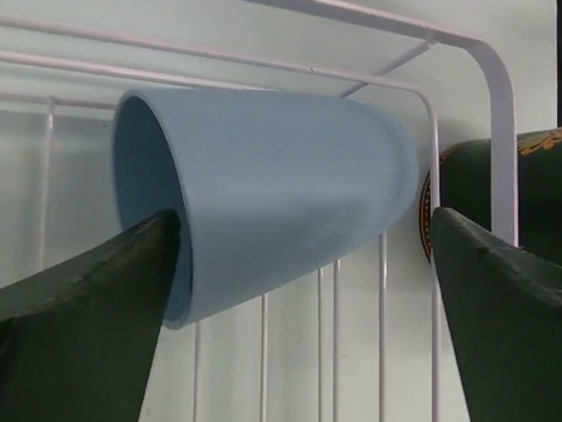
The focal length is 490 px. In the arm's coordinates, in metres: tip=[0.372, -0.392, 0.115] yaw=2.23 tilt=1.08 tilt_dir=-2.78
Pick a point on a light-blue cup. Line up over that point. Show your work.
Light-blue cup: pixel (278, 182)
Spot straight below the gripper: (293, 222)
Offset right in the picture ≈ -0.006 m
Offset up in the picture ≈ 0.012 m
Picture right, in the arm's axes = (cos(yaw), sin(yaw)) = (cos(2.23), sin(2.23)) = (-0.612, 0.790)
Picture up, in the arm's axes = (-sin(yaw), cos(yaw)) = (-0.790, -0.612)
Move = offset right × picture right + offset up × picture up = -0.006 × (-0.612, 0.790) + 0.012 × (-0.790, -0.612) = (-0.006, -0.012) m
Goal = tip + move = (0.372, -0.392) + (-0.006, -0.012) = (0.366, -0.404) m
Length of the move = √((-0.006)² + (-0.012)²) = 0.013 m
Lined up already (within 0.02 m)? 0.013 < 0.02, so yes
